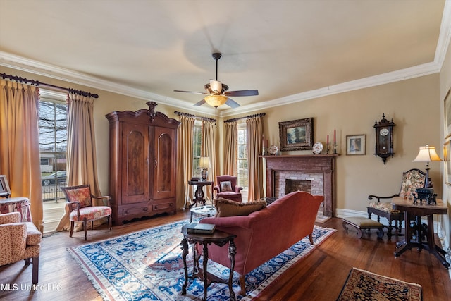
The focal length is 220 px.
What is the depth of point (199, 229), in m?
2.090
